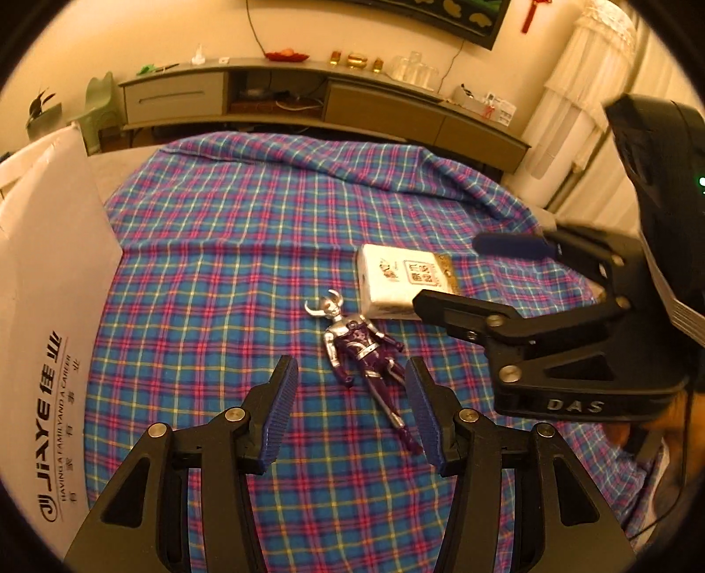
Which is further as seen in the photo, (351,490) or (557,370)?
(351,490)

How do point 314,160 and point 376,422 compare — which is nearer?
point 376,422

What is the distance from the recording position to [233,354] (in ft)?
0.496

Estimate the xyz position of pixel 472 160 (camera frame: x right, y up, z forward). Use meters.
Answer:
(0.781, 0.833, 1.445)

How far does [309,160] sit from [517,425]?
32.1cm

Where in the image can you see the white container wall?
[49,317]

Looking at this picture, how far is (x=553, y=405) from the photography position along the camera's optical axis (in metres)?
0.072

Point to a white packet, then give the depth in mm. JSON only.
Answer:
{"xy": [403, 281], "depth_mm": 176}

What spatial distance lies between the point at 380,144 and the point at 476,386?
0.945ft

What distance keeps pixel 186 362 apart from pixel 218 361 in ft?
0.069

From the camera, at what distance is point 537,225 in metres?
0.281

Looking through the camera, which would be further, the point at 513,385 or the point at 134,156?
the point at 134,156

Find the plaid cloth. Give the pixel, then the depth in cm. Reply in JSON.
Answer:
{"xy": [229, 246], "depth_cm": 19.0}

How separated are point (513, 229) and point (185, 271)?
359 millimetres

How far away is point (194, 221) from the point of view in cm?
20.5

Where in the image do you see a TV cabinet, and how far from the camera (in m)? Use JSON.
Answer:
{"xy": [282, 101], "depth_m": 1.095}

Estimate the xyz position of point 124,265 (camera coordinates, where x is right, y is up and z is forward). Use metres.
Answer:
(-0.182, 0.022, 0.165)

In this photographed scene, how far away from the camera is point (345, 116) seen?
107.6 cm

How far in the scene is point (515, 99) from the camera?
1.182 meters

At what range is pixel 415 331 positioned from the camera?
0.619ft

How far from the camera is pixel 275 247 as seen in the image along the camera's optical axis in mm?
203
